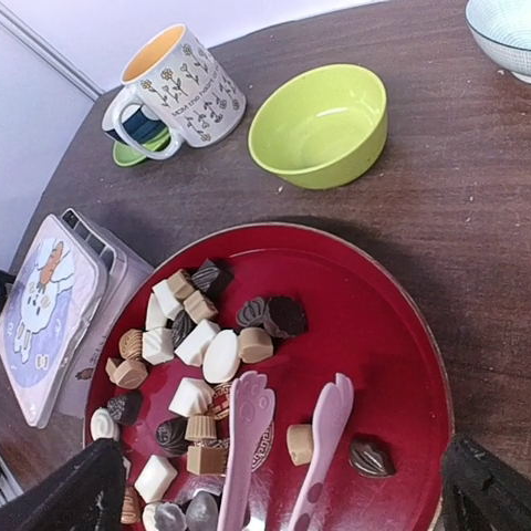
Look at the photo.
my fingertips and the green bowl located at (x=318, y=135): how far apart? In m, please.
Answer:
Around 0.276 m to the green bowl located at (x=318, y=135).
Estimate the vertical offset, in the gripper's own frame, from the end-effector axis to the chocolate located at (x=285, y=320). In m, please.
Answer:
The up/down offset of the chocolate located at (x=285, y=320) from the tool axis, in the gripper's frame, is 0.047 m down.
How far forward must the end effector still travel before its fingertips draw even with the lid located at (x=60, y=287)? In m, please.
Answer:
Approximately 0.215 m.
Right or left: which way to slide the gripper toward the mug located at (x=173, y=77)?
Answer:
Should be left.
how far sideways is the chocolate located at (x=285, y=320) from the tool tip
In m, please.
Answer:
Around 0.005 m right.
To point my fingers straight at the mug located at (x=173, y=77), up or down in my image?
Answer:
Shift up, then it points at the mug located at (x=173, y=77).
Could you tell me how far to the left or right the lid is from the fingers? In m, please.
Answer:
Around 0.205 m left.
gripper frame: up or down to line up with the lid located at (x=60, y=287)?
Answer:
For pointing at the lid located at (x=60, y=287), the required vertical shift in the gripper frame is down.
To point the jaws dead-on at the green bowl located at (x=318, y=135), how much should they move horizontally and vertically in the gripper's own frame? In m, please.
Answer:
Aligning the claw with the green bowl located at (x=318, y=135) in the gripper's own frame takes 0.034 m right and 0.063 m up.
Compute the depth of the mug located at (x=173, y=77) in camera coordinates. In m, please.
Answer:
I'd estimate 0.317 m.
